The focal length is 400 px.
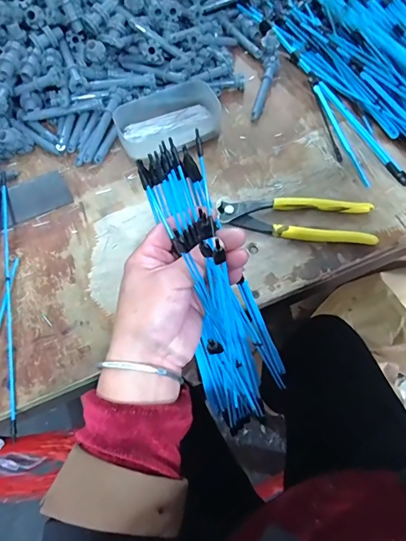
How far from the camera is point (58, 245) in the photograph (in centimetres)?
41.6

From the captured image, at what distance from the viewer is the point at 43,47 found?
478 mm

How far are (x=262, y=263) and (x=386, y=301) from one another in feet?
1.325

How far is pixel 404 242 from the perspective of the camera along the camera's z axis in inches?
16.38

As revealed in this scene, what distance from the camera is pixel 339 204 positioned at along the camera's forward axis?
42.3 centimetres

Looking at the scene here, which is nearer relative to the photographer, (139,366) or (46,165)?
(139,366)

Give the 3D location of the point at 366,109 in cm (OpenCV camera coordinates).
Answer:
(19.7, -19.5, 47.9)

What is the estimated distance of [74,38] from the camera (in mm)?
498

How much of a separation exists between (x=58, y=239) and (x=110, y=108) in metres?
0.172

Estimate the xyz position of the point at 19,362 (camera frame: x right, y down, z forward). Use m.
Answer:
(-0.168, 0.084, 0.364)

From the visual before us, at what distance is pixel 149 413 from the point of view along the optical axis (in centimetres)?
25.5

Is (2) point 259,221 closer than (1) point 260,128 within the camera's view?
Yes

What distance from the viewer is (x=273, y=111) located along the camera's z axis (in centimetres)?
50.0

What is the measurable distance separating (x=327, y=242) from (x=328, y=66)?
249 millimetres

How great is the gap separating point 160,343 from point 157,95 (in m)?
0.336

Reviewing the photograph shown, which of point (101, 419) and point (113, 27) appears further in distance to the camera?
point (113, 27)

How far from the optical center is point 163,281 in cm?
26.7

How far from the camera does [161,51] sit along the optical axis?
0.475m

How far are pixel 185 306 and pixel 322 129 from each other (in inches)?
12.99

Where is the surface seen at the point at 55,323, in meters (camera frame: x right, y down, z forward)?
(-0.141, 0.051, 0.380)

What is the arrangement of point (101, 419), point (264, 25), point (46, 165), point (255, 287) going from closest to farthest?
1. point (101, 419)
2. point (255, 287)
3. point (46, 165)
4. point (264, 25)

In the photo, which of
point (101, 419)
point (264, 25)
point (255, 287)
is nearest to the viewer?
point (101, 419)

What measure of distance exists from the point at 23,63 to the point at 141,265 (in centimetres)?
32.9
